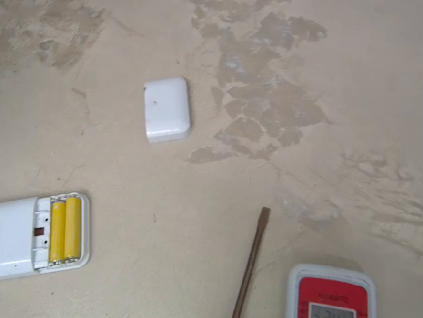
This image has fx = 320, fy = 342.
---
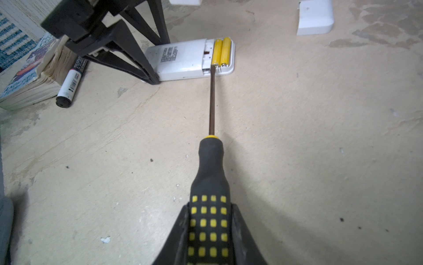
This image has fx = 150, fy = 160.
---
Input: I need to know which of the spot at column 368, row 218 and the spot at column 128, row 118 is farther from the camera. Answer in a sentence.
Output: It's the spot at column 128, row 118.
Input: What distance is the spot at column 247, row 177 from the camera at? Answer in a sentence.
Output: I'd say 12.3 centimetres.
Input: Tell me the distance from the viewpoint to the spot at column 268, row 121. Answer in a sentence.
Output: It's 14.1 centimetres away.
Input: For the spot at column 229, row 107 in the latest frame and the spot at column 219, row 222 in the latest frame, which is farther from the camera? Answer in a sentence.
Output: The spot at column 229, row 107 in the latest frame is more distant.
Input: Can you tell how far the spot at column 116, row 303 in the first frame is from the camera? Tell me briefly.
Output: Approximately 21.9 centimetres.
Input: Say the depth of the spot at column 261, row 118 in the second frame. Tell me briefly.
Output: 14.4 centimetres.
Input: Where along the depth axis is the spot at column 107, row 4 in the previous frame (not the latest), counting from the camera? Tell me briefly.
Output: 34.3 centimetres, roughly.
